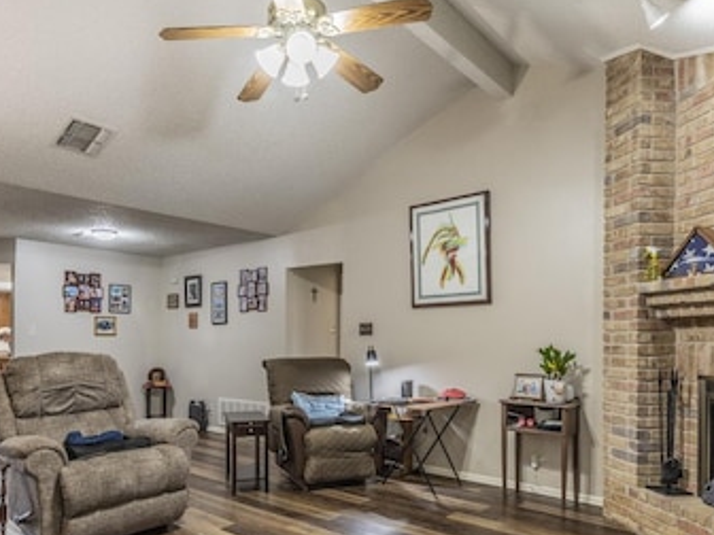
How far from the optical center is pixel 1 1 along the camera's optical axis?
9.04ft

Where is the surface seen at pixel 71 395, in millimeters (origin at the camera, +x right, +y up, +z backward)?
(-1794, -807, -3309)

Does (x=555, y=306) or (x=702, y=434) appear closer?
(x=702, y=434)

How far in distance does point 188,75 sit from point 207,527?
2812 mm

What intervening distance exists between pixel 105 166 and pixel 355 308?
8.16 ft

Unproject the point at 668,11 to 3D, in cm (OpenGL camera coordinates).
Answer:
(147, 120, -299)

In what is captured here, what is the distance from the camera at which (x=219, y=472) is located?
4498 millimetres

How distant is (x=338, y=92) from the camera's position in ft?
14.1

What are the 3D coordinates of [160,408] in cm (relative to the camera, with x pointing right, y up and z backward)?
(-263, -189, -713)

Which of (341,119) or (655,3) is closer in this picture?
(655,3)

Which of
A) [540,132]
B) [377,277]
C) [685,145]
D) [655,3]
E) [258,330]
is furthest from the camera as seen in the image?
[258,330]

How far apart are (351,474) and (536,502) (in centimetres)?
131

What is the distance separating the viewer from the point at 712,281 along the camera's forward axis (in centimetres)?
303

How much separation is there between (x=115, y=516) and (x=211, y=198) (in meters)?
3.03

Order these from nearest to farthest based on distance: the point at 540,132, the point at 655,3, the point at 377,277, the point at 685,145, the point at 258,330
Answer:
the point at 655,3, the point at 685,145, the point at 540,132, the point at 377,277, the point at 258,330

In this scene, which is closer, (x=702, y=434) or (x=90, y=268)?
(x=702, y=434)

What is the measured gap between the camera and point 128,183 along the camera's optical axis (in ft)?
14.9

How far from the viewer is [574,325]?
4.03 meters

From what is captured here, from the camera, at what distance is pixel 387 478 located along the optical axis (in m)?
4.43

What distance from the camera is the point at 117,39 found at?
3196 millimetres

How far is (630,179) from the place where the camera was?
3645 mm

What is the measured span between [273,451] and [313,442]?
21.9 inches

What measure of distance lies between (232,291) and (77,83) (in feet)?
11.5
